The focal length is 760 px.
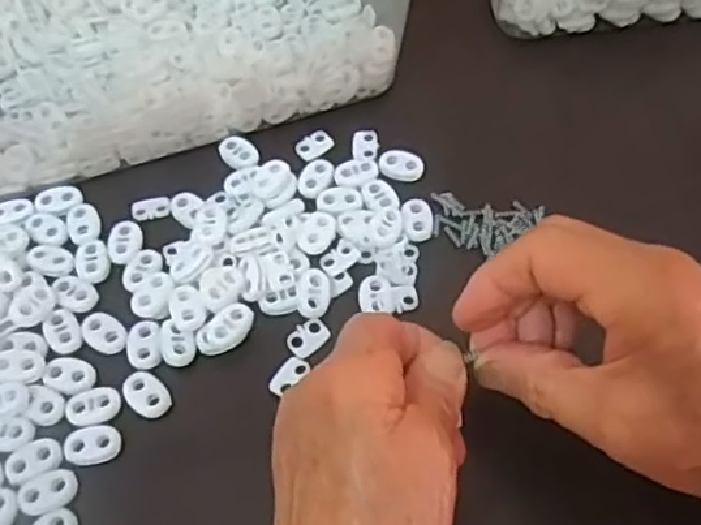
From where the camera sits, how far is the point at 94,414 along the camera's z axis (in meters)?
0.320

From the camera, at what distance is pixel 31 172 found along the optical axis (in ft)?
1.241

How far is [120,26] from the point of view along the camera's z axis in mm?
425

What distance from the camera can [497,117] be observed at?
1.322 feet

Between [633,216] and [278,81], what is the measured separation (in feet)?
0.620

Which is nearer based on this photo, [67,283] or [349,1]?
[67,283]

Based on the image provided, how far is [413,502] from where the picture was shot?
0.218 metres

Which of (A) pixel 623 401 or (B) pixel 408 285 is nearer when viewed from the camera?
(A) pixel 623 401

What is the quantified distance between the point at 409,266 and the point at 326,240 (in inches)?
1.60

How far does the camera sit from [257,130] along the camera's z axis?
40.0cm

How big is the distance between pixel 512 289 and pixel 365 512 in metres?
0.090

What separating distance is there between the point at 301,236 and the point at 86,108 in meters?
0.136

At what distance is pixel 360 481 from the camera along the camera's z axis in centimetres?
21.8

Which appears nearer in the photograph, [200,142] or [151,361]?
[151,361]

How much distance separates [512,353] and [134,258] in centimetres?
18.7

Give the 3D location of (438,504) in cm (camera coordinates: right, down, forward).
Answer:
(2.6, 7.1, 22.3)

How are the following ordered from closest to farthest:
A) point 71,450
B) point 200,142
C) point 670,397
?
point 670,397, point 71,450, point 200,142

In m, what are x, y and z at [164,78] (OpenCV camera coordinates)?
(-0.094, -0.093, 0.391)

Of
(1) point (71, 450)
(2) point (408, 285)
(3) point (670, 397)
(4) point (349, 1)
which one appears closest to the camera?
(3) point (670, 397)

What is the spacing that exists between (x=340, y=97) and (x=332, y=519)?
0.241 meters

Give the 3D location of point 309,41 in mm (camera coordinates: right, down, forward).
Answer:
(-22, -120, 417)

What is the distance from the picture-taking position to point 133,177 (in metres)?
0.388

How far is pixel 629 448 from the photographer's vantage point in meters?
0.231
